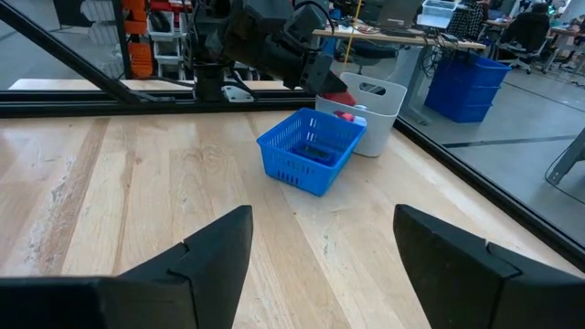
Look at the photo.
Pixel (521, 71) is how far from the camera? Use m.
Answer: 5.404 metres.
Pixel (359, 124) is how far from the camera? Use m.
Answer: 0.468 metres.
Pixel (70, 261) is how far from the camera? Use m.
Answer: 0.269 metres.
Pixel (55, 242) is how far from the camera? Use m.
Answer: 0.285 metres.
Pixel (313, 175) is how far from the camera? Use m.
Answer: 0.377 metres.
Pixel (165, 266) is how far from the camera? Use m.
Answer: 0.062 metres.
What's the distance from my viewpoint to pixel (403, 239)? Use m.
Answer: 0.097 metres.
